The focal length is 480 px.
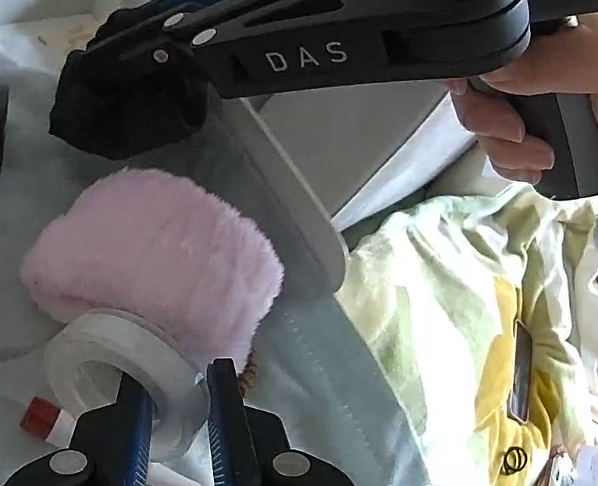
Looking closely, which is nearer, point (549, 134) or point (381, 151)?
point (549, 134)

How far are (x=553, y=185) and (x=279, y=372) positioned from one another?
5.91 inches

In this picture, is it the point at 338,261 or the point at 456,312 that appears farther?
the point at 456,312

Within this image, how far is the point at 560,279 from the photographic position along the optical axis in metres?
0.790

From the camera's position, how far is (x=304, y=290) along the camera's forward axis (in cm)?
23.6

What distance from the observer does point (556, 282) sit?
2.584 feet

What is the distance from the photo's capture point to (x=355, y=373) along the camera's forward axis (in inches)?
9.51

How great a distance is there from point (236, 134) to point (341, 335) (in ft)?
0.372

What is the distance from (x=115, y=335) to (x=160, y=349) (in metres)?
0.012

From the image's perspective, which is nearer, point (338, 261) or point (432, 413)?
point (338, 261)

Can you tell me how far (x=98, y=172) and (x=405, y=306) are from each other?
367mm

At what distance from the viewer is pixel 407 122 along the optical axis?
404 millimetres

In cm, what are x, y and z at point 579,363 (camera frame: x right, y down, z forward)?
(52.6, 20.3, 74.8)

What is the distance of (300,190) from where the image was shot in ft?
0.706

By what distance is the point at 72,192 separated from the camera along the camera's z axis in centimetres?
19.9

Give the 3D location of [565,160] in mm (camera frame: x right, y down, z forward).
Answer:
(105, -32, 164)

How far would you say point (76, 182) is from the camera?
0.664 ft

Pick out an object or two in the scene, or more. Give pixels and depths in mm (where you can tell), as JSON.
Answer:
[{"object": "small red-capped tube", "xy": [55, 421], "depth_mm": 141}, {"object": "pink fluffy band", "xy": [157, 257]}, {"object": "clear tape roll", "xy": [124, 367]}, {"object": "black fabric", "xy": [124, 115], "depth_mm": 184}]
